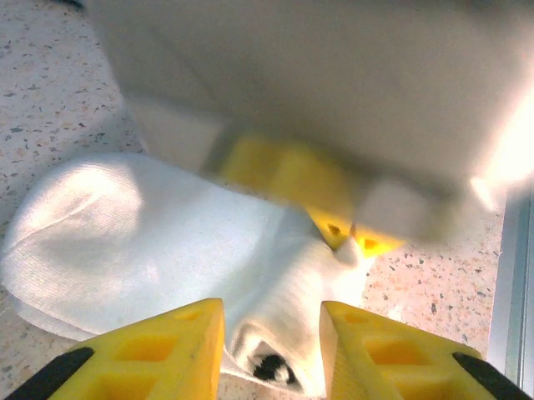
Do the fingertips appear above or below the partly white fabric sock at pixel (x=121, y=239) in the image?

below

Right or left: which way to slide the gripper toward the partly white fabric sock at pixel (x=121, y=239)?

left

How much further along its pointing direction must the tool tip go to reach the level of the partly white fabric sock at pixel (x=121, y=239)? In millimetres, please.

49 mm

